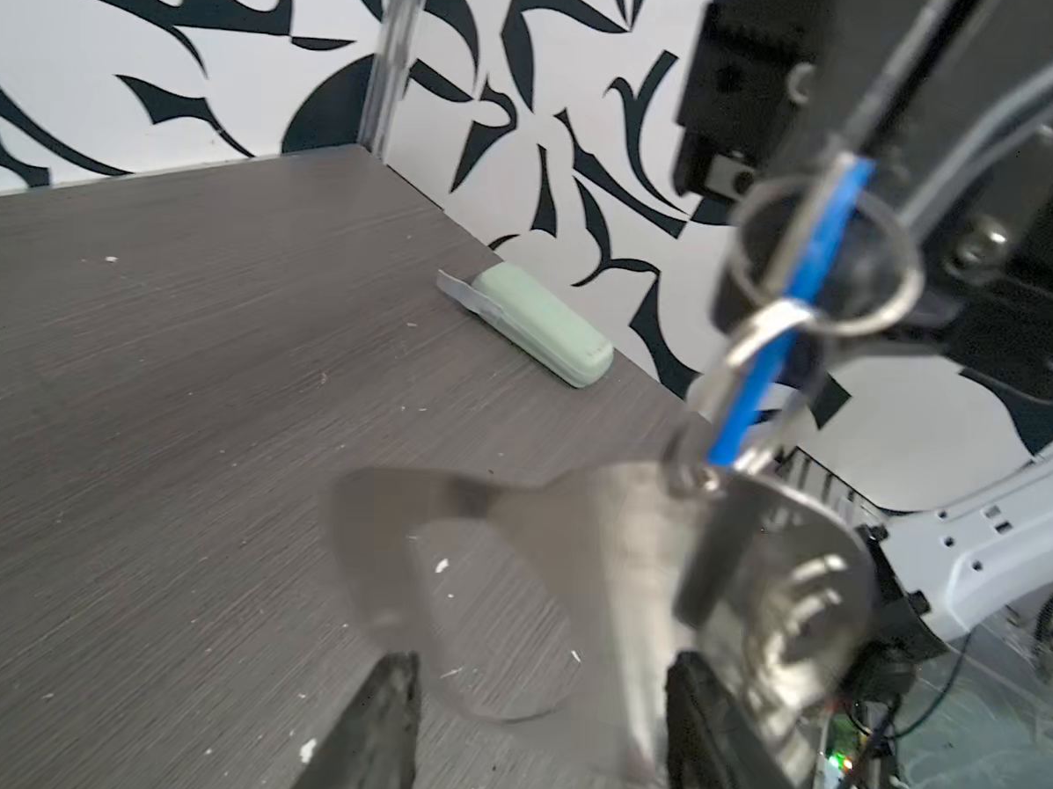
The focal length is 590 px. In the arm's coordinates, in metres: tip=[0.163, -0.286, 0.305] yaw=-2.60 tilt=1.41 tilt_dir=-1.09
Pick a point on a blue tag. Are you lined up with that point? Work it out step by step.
Blue tag: pixel (799, 295)
Going straight down, the gripper lands at: (531, 693)
Offset right in the image ≈ 0.001 m
Offset up in the image ≈ 0.006 m
Image right, in the arm's axes = (cos(yaw), sin(yaw)) = (cos(-2.60), sin(-2.60)) = (-0.857, -0.516)
Image up, in the arm's axes = (-sin(yaw), cos(yaw)) = (0.516, -0.857)
Move = offset right · image right + offset up · image up = 0.001 · (-0.857, -0.516) + 0.006 · (0.516, -0.857) = (0.002, -0.006) m
New position = tip + move = (0.163, -0.286) + (0.002, -0.006) = (0.165, -0.292) m
Distance to move = √(0.002² + (-0.006)²) = 0.006 m
Lined up (within 0.02 m)? 0.006 < 0.02, so yes
